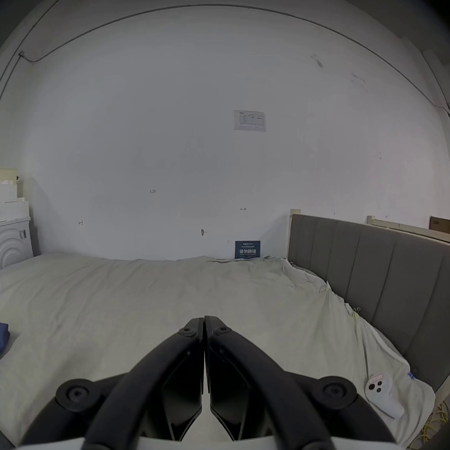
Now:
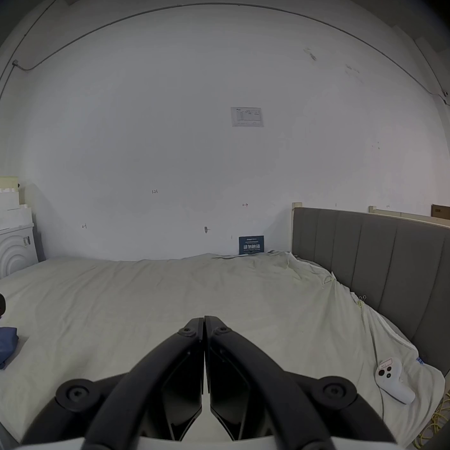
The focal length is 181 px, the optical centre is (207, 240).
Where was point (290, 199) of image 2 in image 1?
[288, 205]
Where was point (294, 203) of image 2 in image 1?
[292, 210]
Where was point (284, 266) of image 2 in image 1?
[279, 272]
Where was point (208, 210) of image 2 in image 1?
[206, 213]
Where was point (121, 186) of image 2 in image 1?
[119, 184]
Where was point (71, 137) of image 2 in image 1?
[72, 132]
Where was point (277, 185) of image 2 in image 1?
[276, 191]
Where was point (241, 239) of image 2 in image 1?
[237, 243]
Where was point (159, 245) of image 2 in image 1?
[154, 245]
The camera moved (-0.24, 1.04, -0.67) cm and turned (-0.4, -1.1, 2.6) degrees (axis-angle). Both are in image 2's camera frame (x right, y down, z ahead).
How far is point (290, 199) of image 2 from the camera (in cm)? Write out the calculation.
Same point in image 1: (288, 205)
Lens distortion: too large to triangulate
Depth by eye ≈ 116.3 cm
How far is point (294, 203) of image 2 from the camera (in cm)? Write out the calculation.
Same point in image 1: (292, 210)
Lens distortion: too large to triangulate
Depth by eye ≈ 111.0 cm
